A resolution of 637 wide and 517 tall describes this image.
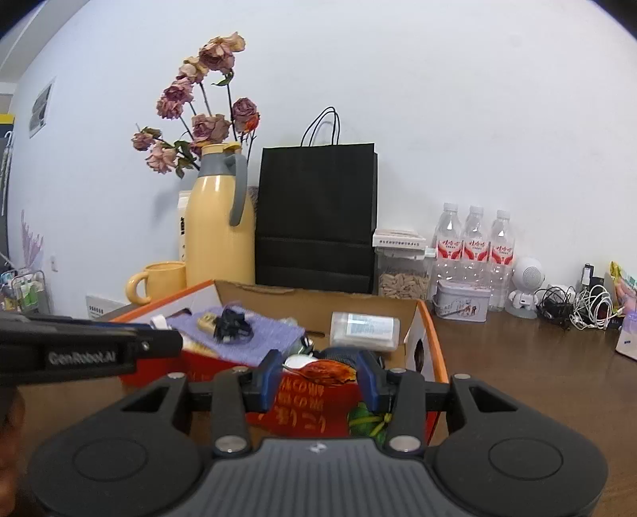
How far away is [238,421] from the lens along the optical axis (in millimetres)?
65

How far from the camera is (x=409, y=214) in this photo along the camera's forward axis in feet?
2.11

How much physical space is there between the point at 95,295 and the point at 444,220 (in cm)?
133.9

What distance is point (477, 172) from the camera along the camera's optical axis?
0.57m

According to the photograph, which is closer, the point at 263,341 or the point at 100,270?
the point at 263,341

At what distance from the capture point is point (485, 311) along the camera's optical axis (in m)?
0.52

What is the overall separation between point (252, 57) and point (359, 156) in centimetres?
49.3

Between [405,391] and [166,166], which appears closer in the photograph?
[405,391]

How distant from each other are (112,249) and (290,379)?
108.7cm

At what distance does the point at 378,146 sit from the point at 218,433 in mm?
690

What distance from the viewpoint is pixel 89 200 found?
0.93 meters

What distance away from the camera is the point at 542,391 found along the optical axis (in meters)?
0.28

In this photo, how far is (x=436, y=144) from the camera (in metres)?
0.58

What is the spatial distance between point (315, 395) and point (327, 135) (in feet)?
2.06

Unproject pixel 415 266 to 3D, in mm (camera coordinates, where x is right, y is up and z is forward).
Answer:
(181, 40, 543)

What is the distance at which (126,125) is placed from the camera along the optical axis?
31.49 inches

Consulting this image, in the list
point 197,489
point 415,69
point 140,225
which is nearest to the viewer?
point 197,489

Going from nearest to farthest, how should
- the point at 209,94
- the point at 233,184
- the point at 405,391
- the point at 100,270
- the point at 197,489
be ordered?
the point at 197,489 → the point at 405,391 → the point at 233,184 → the point at 209,94 → the point at 100,270

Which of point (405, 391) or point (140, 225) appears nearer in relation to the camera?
point (405, 391)

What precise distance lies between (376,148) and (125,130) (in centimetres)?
90.6

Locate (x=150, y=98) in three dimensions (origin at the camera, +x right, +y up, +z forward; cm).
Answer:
(-59.1, 65.8, 75.1)

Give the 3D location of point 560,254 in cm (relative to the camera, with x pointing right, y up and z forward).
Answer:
(59.5, 8.1, 55.0)

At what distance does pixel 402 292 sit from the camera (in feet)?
1.82
